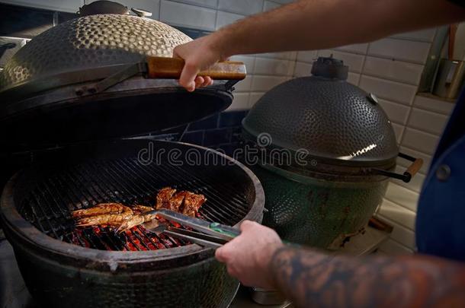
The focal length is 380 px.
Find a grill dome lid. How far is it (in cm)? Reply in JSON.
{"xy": [325, 119], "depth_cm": 117.1}
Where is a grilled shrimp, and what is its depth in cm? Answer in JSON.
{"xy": [104, 220], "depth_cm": 95.9}
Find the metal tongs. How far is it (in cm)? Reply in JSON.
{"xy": [200, 227], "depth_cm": 80.0}
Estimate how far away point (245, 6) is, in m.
1.64
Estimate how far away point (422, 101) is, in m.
1.56
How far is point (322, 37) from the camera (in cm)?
84.5
